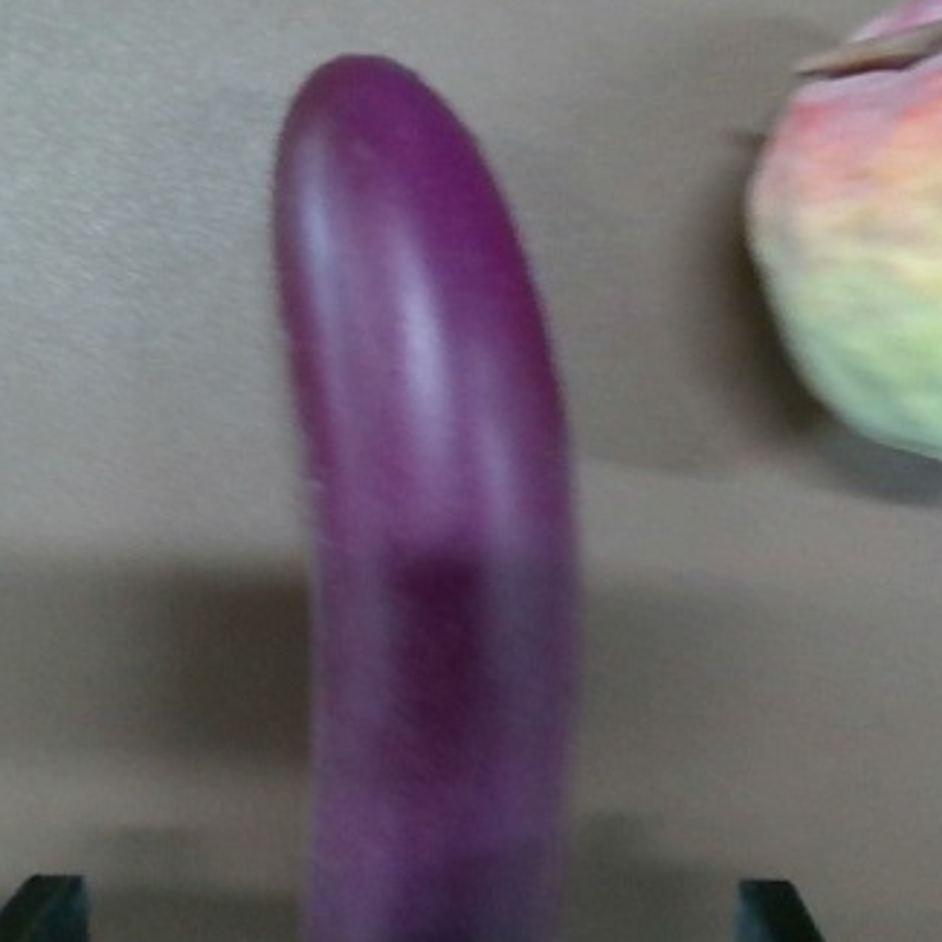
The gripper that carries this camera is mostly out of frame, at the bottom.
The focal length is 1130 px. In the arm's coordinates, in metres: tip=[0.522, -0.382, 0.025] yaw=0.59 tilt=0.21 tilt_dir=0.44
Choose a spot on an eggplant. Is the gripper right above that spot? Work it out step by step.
Eggplant: pixel (433, 731)
Going straight down, the gripper lands at: (414, 906)
Offset right in the image: about 0.004 m
Offset up in the image: about 0.027 m
Image right, in the arm's axes = (cos(yaw), sin(yaw)) = (cos(0.59), sin(0.59)) = (0.831, 0.556)
Image up, in the arm's axes = (-sin(yaw), cos(yaw)) = (-0.556, 0.831)
Move = offset right * image right + offset up * image up = 0.004 * (0.831, 0.556) + 0.027 * (-0.556, 0.831) = (-0.012, 0.025) m
Target = tip + move = (0.522, -0.382) + (-0.012, 0.025) = (0.510, -0.357) m
Length of the move = sqrt((-0.012)^2 + 0.025^2) = 0.028 m
Lined up (within 0.02 m)? 0.028 >= 0.02, so no
